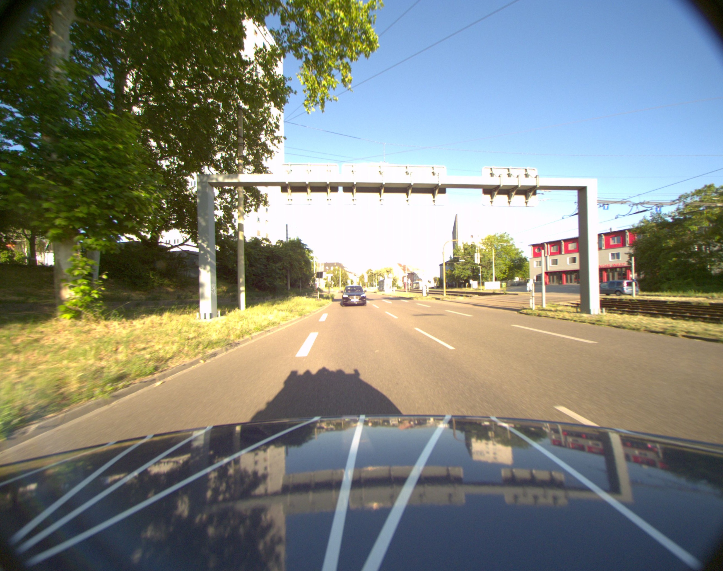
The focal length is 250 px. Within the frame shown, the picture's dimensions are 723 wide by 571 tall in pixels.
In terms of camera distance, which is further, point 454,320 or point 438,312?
point 438,312

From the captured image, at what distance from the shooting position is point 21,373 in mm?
4436

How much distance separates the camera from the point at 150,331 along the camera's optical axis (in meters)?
7.92

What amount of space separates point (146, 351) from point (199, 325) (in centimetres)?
346

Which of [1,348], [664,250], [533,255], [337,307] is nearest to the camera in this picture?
[1,348]

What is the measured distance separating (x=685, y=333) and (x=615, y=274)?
71076mm

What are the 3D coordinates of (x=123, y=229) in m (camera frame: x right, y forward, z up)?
(-6.05, 6.42, 1.50)

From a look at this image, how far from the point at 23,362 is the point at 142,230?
12.0ft

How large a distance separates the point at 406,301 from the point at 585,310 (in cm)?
1368

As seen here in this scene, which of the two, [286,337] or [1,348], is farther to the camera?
[286,337]

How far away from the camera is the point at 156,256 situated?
18830 millimetres

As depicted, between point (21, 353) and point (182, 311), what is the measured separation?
236 inches

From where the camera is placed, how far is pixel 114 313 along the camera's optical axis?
368 inches

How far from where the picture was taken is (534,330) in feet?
28.4

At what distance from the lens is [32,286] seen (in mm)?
12166

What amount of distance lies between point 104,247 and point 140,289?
12.9 meters

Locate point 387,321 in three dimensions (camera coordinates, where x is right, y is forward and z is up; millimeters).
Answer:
(1078, 10975, -1454)

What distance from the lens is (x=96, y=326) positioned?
279 inches

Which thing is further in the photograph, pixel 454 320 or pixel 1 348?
pixel 454 320

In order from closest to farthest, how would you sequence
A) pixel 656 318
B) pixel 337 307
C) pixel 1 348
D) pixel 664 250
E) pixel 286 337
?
1. pixel 1 348
2. pixel 286 337
3. pixel 656 318
4. pixel 337 307
5. pixel 664 250

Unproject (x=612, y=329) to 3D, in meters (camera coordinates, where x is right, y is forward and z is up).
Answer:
(8.63, 8.79, -1.44)

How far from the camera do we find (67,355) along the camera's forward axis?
17.3 ft

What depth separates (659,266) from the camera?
30699 mm
